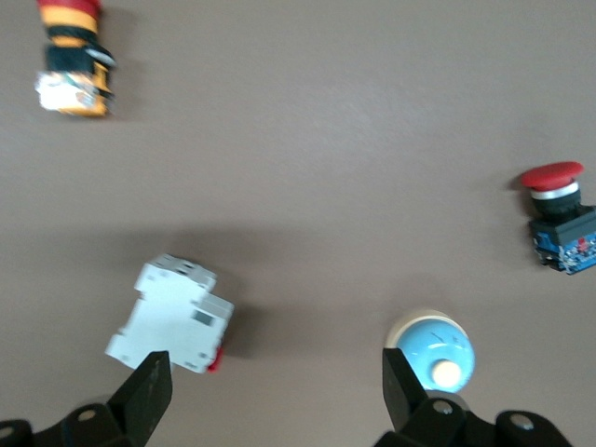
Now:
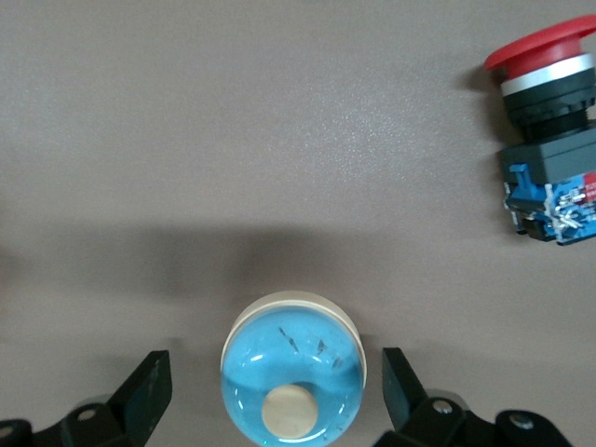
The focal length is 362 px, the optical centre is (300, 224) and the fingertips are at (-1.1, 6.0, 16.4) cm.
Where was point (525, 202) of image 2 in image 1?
[547, 251]
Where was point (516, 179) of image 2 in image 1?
[541, 239]
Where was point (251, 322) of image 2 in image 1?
[412, 330]
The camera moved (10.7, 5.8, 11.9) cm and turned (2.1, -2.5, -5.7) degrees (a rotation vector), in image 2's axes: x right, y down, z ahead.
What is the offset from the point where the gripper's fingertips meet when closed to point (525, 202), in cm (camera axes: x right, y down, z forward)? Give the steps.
Same point in image 1: (547, 251)
Lens distortion: small
With the camera's turn undone = (547, 251) rotated by (-2.1, 2.5, 5.7) degrees = (567, 292)
Disparity in y = 292 - 202 = 90 px
Pixels from centre = 292 - 224 = 68 px
Depth = (focal length × move down - pixels from centre × move ahead) / disparity = (362 × 5.8 - 68 × 11.9) / 90 = (2099.6 - 809.2) / 90 = 1290.4 / 90 = 14.3 cm
Right of the camera = (x - centre x) × depth / focal length = (525 - 300) × 14.3 / 362 = 8.9 cm
Down from the camera = (y - centre y) × depth / focal length = (202 - 224) × 14.3 / 362 = -0.9 cm
From the fingertips = (right, down, depth) - fingertips = (8.9, -0.9, 14.3) - (-1.1, 6.0, 16.4) = (10.0, -6.9, -2.1) cm
Between the fingers? no
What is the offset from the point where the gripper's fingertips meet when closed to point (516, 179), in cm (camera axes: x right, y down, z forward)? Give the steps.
Same point in image 1: (541, 239)
Lens distortion: small
With the camera's turn undone = (541, 239) rotated by (-2.1, 2.5, 5.7) degrees = (562, 278)
Disparity in y = 278 - 179 = 99 px
Pixels from centre = 278 - 224 = 54 px
Depth = (focal length × move down - pixels from centre × move ahead) / disparity = (362 × 5.8 - 54 × 11.9) / 99 = (2099.6 - 642.6) / 99 = 1457 / 99 = 14.7 cm
Right of the camera = (x - centre x) × depth / focal length = (516 - 300) × 14.7 / 362 = 8.8 cm
Down from the camera = (y - centre y) × depth / focal length = (179 - 224) × 14.7 / 362 = -1.8 cm
From the fingertips = (right, down, depth) - fingertips = (8.8, -1.8, 14.7) - (-1.1, 6.0, 16.4) = (9.9, -7.8, -1.7) cm
Between the fingers? no
